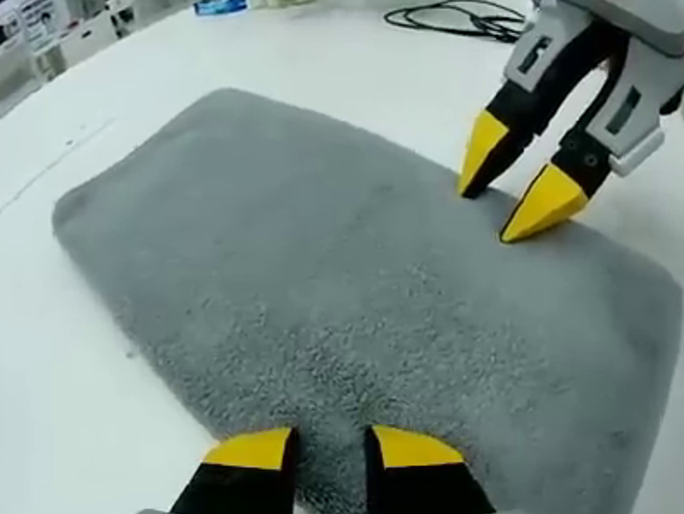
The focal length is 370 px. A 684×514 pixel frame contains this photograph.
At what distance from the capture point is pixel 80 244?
0.623 ft

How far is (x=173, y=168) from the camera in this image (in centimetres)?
22.2

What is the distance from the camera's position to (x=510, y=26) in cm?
46.5

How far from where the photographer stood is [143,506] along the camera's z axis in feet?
0.356

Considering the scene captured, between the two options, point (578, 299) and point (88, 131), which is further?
point (88, 131)

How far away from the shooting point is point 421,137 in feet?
0.830

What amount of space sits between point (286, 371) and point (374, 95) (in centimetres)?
25.6

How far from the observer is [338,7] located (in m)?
0.569

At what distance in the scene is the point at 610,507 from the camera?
8.3cm

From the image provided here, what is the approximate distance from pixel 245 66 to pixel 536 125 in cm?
34.6

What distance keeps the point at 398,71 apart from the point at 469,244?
0.250m

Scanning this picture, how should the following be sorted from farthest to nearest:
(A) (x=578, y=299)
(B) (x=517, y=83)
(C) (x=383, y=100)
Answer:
(C) (x=383, y=100) > (B) (x=517, y=83) > (A) (x=578, y=299)

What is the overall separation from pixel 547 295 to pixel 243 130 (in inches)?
8.49

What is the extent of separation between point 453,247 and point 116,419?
179 mm

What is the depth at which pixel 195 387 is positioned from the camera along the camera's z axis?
13.1cm

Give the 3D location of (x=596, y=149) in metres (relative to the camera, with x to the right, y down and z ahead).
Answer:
(0.116, -0.050, 0.132)

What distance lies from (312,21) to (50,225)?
490 mm

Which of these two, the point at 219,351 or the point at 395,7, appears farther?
the point at 395,7

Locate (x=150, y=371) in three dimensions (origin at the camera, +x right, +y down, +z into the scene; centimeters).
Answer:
(-8.9, 5.3, 14.8)

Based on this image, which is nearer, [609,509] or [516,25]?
[609,509]

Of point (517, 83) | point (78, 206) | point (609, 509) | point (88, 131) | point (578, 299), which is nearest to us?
point (609, 509)

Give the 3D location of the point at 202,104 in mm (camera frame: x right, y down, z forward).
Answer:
(-122, -133, 284)

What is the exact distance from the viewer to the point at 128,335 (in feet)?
0.507
